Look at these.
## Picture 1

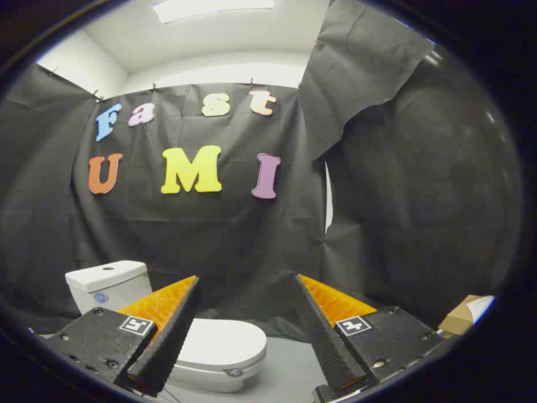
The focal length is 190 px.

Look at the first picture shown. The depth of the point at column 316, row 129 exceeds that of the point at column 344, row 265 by 19 centimetres.
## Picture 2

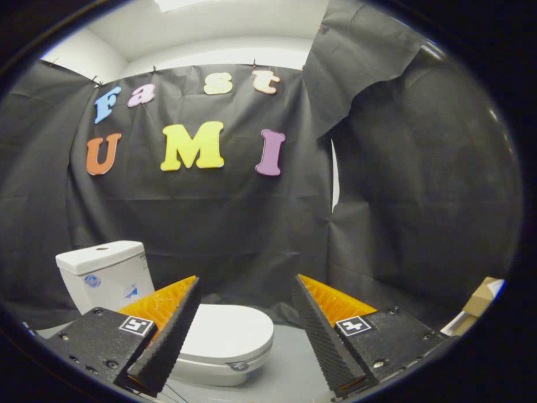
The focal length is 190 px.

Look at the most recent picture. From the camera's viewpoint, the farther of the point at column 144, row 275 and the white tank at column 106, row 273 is the point at column 144, row 275.
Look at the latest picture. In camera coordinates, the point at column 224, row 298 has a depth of 112 centimetres.
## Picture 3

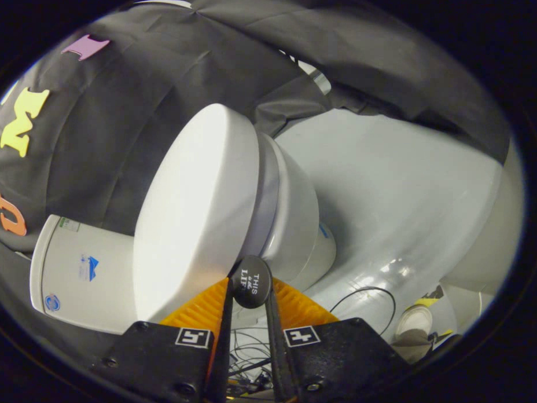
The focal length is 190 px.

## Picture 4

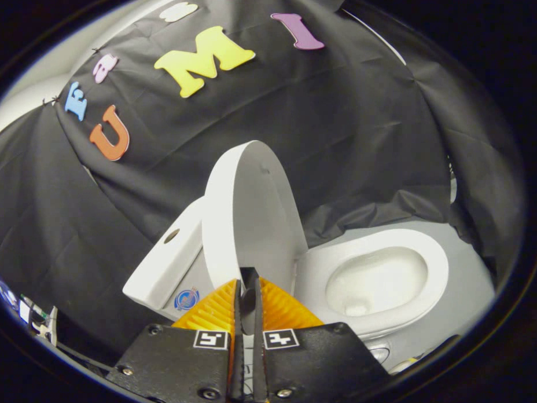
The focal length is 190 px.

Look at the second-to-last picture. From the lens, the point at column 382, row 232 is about 38 centimetres away.
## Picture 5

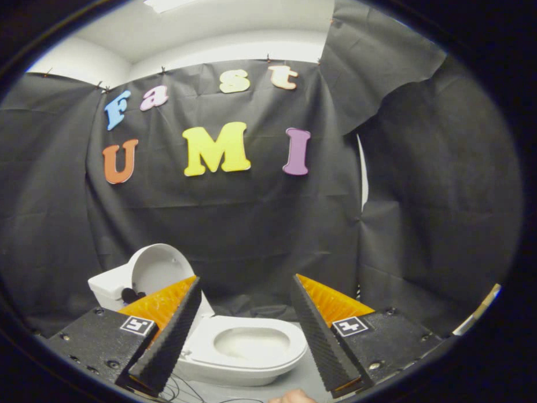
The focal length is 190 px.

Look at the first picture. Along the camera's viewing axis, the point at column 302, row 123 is 127 centimetres out.
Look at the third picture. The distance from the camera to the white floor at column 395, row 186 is 39 centimetres.
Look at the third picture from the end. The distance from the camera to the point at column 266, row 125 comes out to 85 centimetres.
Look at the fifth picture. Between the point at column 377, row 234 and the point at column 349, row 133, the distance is 68 centimetres.
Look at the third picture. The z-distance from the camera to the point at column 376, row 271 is 34 centimetres.
